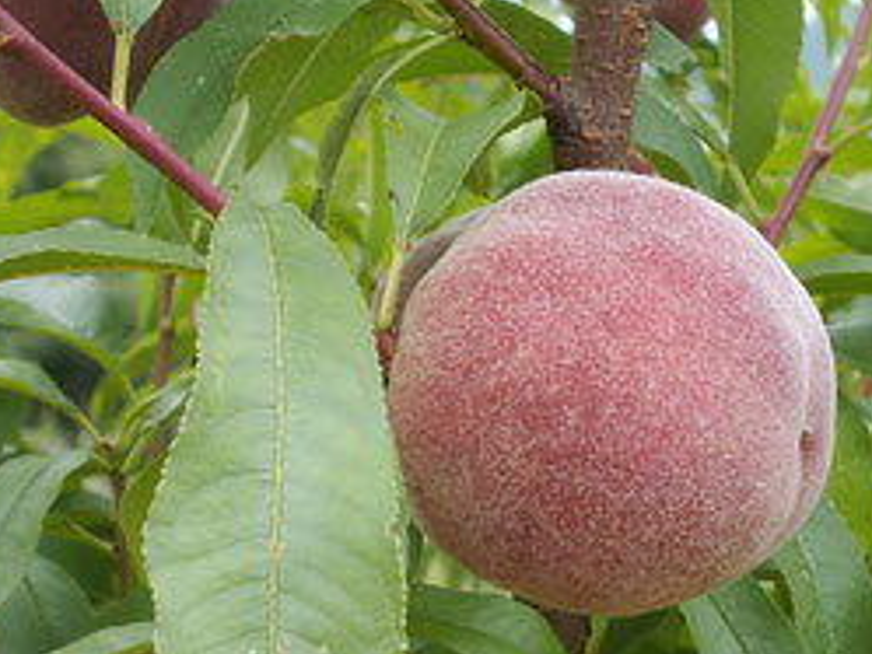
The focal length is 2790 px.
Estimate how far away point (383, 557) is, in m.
0.388
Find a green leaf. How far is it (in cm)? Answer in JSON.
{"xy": [278, 564], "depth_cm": 38.4}
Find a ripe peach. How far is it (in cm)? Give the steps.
Pixel: (611, 396)
Edge pixels: (400, 323), (824, 470)
Size in pixels = √((824 − 400)² + (470 − 323)²) = 449 px
Physical size ≈ 7.4 cm
Distance = focal length × physical size / size in pixels = 2790 × 7.4 / 449 = 46.0 cm
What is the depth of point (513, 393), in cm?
45.5
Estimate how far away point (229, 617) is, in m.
0.378
